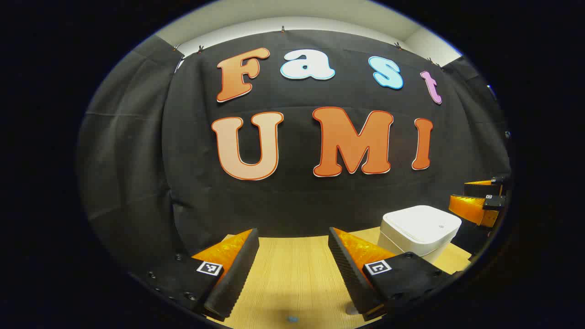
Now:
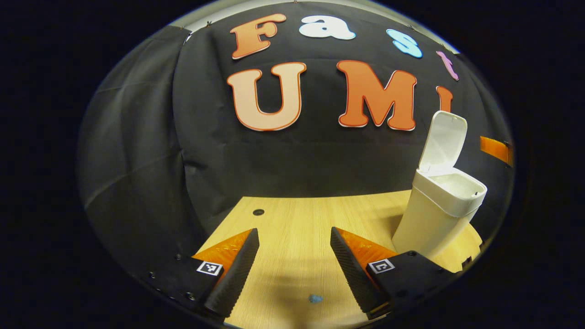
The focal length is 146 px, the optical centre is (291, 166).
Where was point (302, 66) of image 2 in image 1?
[280, 115]
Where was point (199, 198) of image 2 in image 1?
[186, 233]
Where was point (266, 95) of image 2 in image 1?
[246, 145]
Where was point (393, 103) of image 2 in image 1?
[367, 149]
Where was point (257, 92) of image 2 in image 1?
[238, 141]
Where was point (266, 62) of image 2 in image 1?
[247, 109]
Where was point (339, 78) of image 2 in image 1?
[314, 127]
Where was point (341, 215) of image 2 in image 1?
[319, 252]
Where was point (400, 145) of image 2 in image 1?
[374, 187]
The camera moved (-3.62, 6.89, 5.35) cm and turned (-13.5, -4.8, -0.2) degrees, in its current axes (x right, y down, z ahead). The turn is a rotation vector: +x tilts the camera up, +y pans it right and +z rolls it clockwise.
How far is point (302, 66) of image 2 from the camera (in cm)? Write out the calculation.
In image 1: (280, 115)
Lens distortion: too large to triangulate
Estimated depth: about 37.8 cm
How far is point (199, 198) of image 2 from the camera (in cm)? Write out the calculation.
In image 1: (186, 233)
Lens distortion: too large to triangulate
Estimated depth: about 57.5 cm
